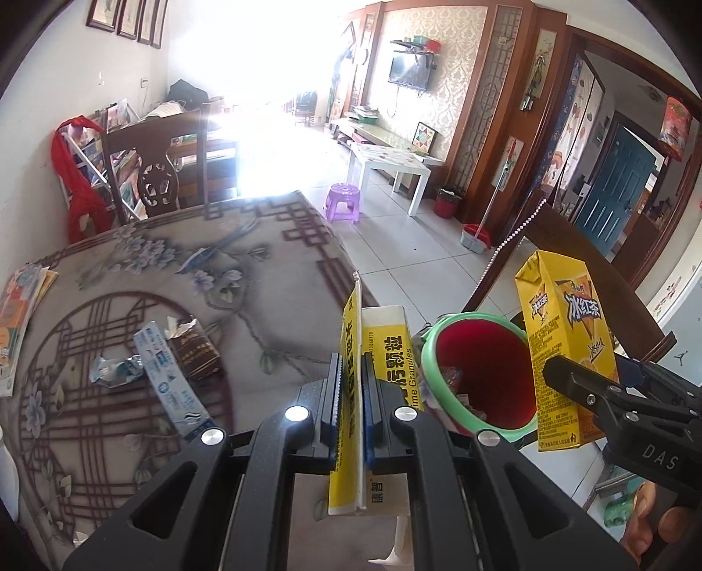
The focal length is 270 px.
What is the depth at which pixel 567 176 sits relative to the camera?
1955 millimetres

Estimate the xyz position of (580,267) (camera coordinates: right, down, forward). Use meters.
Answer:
(0.170, -0.021, 0.145)

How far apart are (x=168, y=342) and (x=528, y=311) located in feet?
1.307

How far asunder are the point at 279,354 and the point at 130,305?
0.891ft

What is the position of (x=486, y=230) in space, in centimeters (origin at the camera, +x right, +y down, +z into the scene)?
(113.7, -55.1, 202.5)

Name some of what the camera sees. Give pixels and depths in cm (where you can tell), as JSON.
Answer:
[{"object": "crumpled wrapper", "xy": [116, 371]}, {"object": "patterned tablecloth", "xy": [176, 264], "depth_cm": 40.3}, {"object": "brown packet", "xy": [195, 352], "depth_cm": 27.8}]

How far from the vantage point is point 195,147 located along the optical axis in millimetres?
1432

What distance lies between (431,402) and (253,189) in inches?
91.47

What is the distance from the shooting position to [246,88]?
3.260m

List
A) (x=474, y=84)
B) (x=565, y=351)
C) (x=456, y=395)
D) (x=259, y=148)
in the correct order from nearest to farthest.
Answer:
1. (x=565, y=351)
2. (x=456, y=395)
3. (x=474, y=84)
4. (x=259, y=148)

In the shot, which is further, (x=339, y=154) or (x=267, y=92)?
(x=267, y=92)

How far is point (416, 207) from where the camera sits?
214.5 centimetres

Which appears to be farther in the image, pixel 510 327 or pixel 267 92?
pixel 267 92

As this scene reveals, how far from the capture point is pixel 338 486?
0.085 meters

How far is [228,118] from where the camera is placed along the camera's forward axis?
2.600 metres

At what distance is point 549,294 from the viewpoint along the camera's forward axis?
0.134m

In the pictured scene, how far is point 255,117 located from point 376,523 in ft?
16.547

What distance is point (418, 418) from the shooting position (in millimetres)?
75
